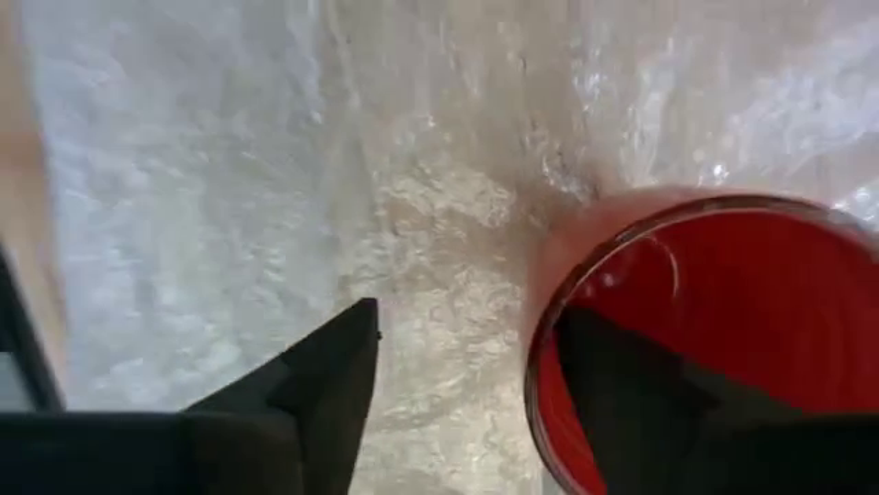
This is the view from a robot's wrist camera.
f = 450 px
<question>Is my end effector aligned on the bubble wrap sheet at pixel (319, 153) inside 3cm?</question>
<answer>No.</answer>
<question>Would the bubble wrap sheet remain out ahead of the end effector after it moves 19cm forward?</question>
<answer>No.</answer>
